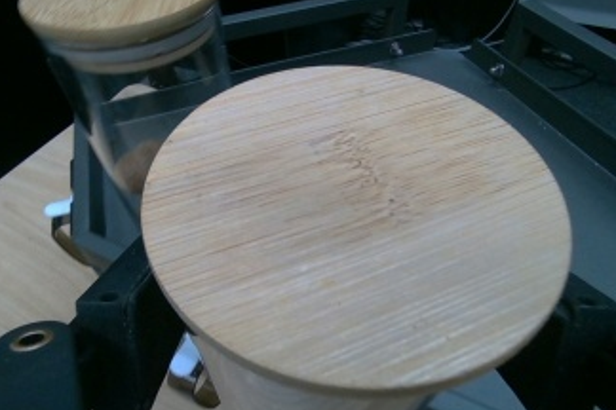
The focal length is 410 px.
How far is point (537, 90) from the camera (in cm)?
27.9
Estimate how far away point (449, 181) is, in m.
0.067
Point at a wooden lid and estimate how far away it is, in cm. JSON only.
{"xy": [358, 236], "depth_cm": 6.0}
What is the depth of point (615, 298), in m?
0.192
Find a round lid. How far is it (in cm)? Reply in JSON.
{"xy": [80, 19], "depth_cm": 12.7}
